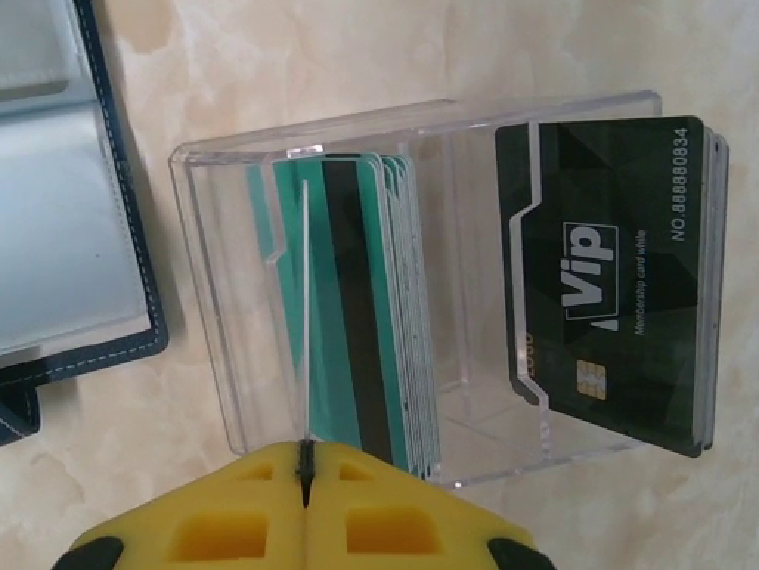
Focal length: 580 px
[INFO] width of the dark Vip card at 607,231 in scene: 5.2 cm
